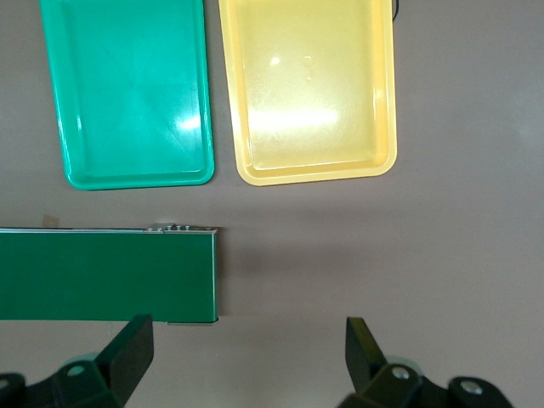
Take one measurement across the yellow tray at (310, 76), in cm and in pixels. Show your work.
Physical span ≈ 26.4 cm
Opposite edges: (229, 93), (393, 87)
Span in the image = √((393 − 229)² + (93 − 87)²) = 164 px
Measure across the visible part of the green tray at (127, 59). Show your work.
Physical span ≈ 25.1 cm
Opposite edges: (55, 97), (207, 86)
Span in the image = √((207 − 55)² + (97 − 86)²) = 152 px
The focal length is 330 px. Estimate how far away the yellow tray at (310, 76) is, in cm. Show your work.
Distance from the camera = focal length × physical span ÷ span in the image = 330 × 26.4 ÷ 164 = 53.1 cm
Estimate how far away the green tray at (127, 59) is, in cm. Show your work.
Distance from the camera = focal length × physical span ÷ span in the image = 330 × 25.1 ÷ 152 = 54.5 cm
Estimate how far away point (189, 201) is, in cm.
57.9
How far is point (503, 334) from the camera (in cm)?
61.2
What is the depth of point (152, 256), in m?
0.522
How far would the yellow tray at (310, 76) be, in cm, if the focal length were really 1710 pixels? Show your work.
Distance from the camera = focal length × physical span ÷ span in the image = 1710 × 26.4 ÷ 164 = 275.3 cm
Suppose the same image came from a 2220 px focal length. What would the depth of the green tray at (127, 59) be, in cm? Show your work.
Distance from the camera = focal length × physical span ÷ span in the image = 2220 × 25.1 ÷ 152 = 366.6 cm
